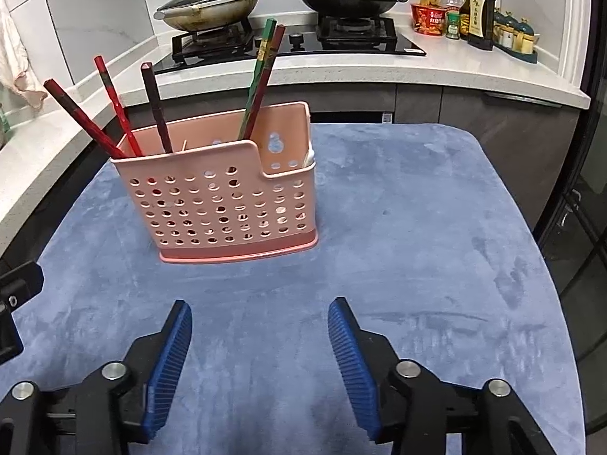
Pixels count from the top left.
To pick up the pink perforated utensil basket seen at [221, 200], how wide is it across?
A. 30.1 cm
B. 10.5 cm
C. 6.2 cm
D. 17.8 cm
D. 17.8 cm
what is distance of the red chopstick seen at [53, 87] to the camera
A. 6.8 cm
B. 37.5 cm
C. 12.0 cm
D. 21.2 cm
D. 21.2 cm
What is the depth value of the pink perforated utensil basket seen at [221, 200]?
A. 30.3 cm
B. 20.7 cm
A. 30.3 cm
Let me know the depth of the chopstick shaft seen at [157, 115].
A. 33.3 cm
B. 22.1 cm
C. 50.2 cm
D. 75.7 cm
B. 22.1 cm
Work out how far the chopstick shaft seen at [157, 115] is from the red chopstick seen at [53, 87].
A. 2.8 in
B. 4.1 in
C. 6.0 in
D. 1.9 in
B. 4.1 in
